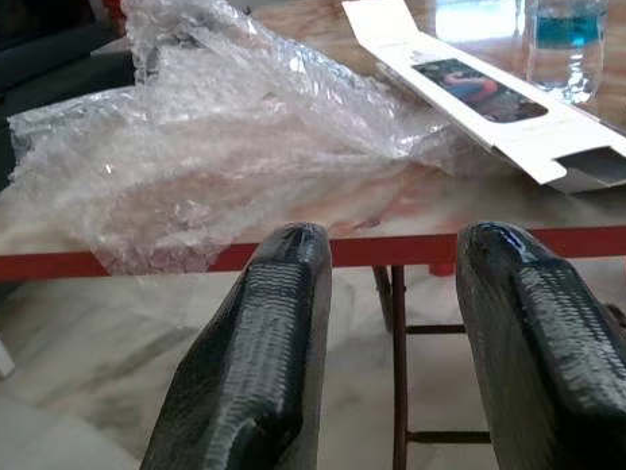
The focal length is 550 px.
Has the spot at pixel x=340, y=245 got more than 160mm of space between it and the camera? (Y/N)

Y

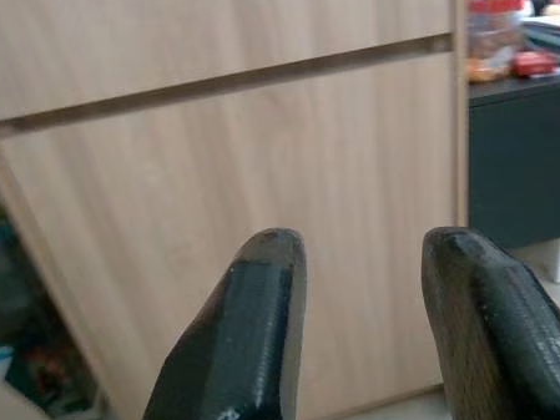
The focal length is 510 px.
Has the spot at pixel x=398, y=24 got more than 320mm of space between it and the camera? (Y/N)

Y

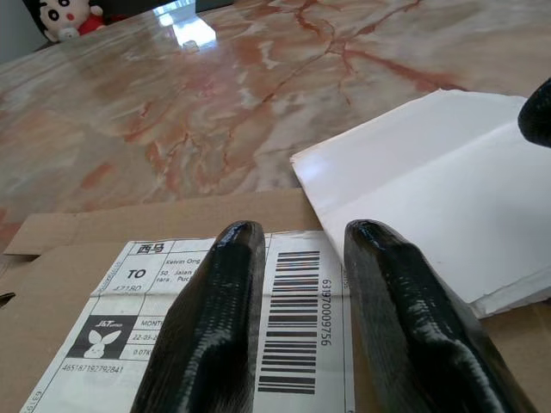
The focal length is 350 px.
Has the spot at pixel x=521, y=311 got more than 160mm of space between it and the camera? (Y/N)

N

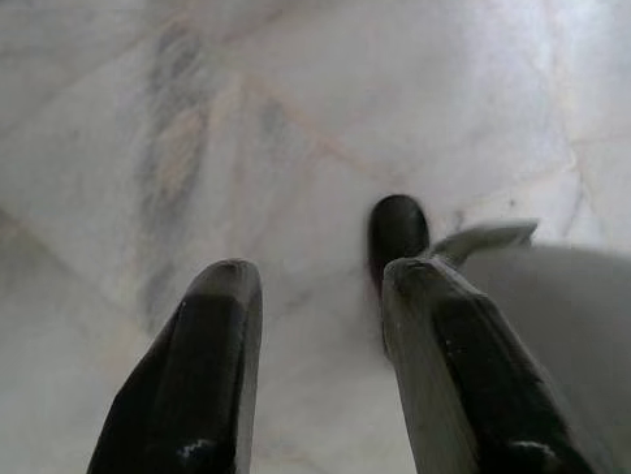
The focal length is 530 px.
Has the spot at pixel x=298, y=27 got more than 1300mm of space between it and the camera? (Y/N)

N

